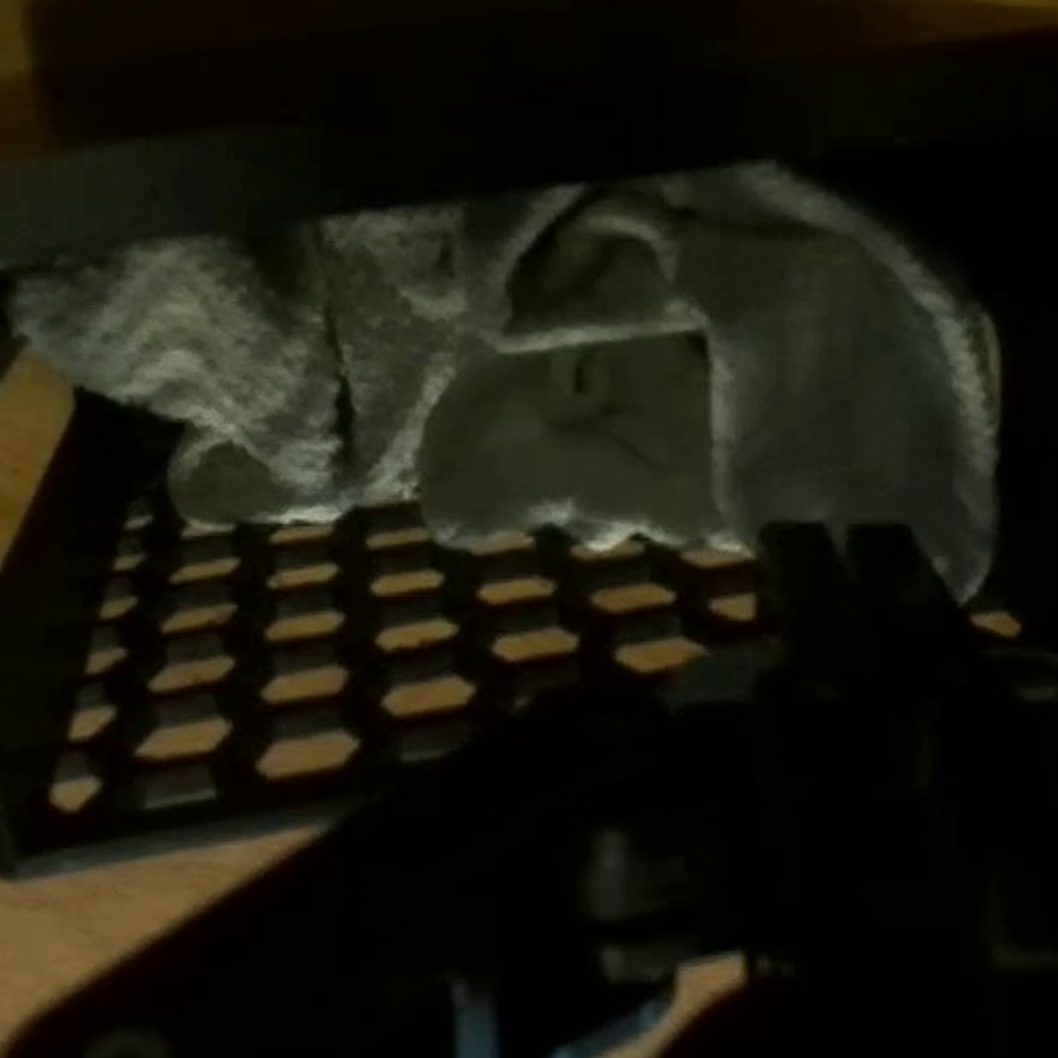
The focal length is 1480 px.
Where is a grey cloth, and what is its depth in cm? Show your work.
Pixel: (844, 381)
Endpoints: (7, 298), (999, 394)
Size in pixels = √((999 − 7)² + (394 − 298)²) = 997 px
Actual size ≈ 12.6 cm
Depth = focal length × actual size / size in pixels = 1480 × 12.6 / 997 = 18.7 cm
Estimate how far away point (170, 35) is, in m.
0.266
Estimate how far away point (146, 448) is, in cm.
26.3
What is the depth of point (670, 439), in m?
0.215
